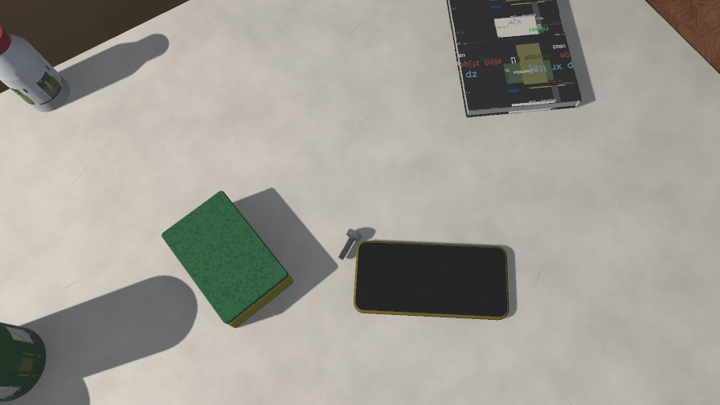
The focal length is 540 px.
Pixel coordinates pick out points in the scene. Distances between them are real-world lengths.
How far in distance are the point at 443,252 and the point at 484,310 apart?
0.210ft

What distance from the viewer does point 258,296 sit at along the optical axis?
477 mm

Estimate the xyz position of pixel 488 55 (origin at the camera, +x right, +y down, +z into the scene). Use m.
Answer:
(0.137, -0.157, 0.578)

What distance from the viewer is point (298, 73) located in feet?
1.958

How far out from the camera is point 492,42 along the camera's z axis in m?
0.583

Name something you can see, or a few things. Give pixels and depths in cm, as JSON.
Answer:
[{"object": "bolt", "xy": [349, 242], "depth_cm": 51.8}, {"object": "sponge", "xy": [227, 259], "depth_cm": 48.9}, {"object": "phone", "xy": [431, 280], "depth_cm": 50.4}]

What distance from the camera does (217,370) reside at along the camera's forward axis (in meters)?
0.491

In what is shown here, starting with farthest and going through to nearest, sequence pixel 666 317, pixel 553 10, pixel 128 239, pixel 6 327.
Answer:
pixel 553 10, pixel 128 239, pixel 666 317, pixel 6 327

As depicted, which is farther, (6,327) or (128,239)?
(128,239)

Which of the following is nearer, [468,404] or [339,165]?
[468,404]

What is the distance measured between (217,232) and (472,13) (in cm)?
36.1

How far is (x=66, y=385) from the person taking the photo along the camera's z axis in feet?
1.612

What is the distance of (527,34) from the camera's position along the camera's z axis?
585 mm

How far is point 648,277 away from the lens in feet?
1.657

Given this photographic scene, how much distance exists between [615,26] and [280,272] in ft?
1.491

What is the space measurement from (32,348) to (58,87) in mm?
272

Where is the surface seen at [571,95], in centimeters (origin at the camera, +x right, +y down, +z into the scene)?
(21.8, -11.0, 55.7)

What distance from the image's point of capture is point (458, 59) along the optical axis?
59.2 cm
